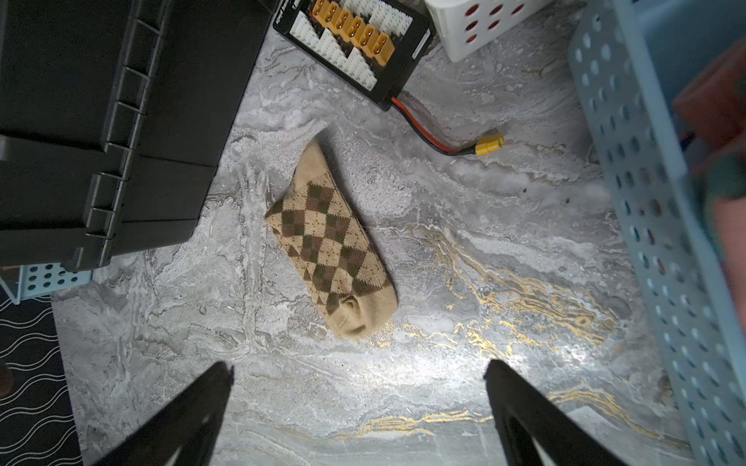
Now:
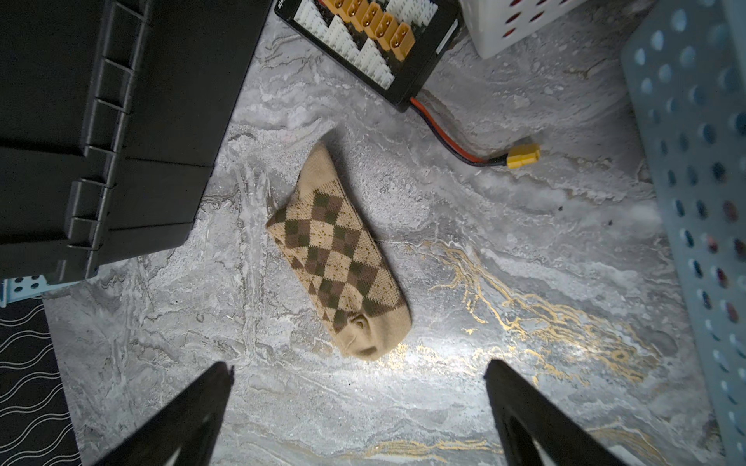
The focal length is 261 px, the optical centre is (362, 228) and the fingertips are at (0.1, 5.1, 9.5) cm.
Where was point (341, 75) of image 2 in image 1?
[332, 81]
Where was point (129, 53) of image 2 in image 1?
[146, 62]
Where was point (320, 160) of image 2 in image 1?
[313, 155]
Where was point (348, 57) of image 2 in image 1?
[337, 64]
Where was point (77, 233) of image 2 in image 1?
[94, 223]
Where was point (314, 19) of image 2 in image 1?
[308, 32]
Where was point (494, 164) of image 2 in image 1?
[465, 153]
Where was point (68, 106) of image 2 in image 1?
[91, 108]
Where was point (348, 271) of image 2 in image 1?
[339, 256]
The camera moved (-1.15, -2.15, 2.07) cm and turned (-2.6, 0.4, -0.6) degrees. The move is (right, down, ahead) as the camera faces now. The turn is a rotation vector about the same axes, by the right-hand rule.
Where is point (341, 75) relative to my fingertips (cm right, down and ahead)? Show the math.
In image 1: (332, 81)
Lens distortion: small
Corrected for the turn = (332, 81) rotated by (2.6, -0.4, 0.6) degrees = (331, 65)
Shift in x = 331 - 341 = -10 px
Pixels from centre = 331 - 362 = -31 px
Depth = (focal length × move right - pixels from centre × move ahead) / shift = (261 × (-1.15) - (-31) × 2.07) / (-10) = (-300.15 - (-64.17)) / (-10) = -235.98 / (-10) = 23.6 cm
Right of the camera ≈ -1.9 cm
Down from the camera ≈ -12.9 cm
Offset = (right, down, depth) - fingertips = (-1.9, -12.9, 23.6) - (0.1, 5.1, 9.5) = (-2.0, -18.0, 14.1) cm
Between the fingers? no
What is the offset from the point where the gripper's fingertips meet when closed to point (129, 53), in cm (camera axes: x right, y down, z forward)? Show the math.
In image 1: (146, 62)
Lens distortion: small, but non-square pixels can throw off triangulation
Estimated depth ≈ 17.6 cm
Right of the camera ≈ -15.7 cm
Down from the camera ≈ -11.1 cm
Offset = (right, down, depth) - fingertips = (-15.7, -11.1, 17.6) - (0.1, 5.1, 9.5) = (-15.8, -16.2, 8.1) cm
Between the fingers? no
